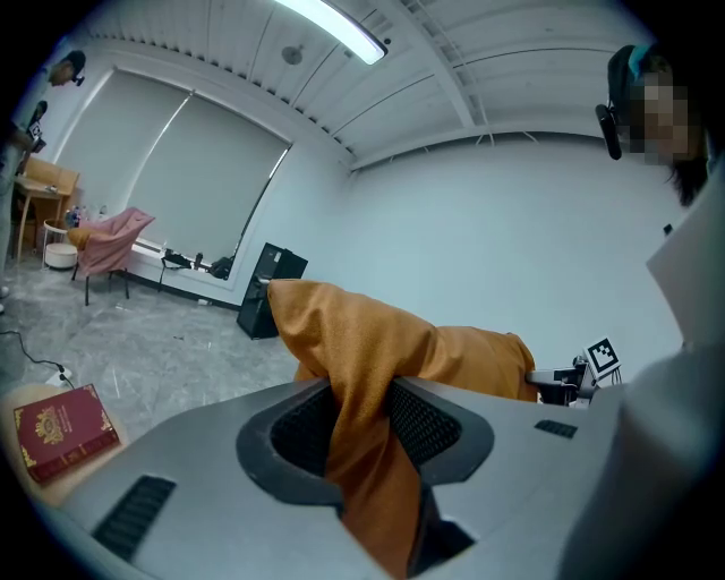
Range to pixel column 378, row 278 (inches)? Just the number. 62
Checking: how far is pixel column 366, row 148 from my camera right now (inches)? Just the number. 82
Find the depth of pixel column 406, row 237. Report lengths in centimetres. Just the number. 149
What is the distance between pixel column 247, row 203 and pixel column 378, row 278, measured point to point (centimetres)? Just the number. 205
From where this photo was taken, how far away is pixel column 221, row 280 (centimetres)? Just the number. 187
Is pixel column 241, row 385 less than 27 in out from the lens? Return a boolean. False
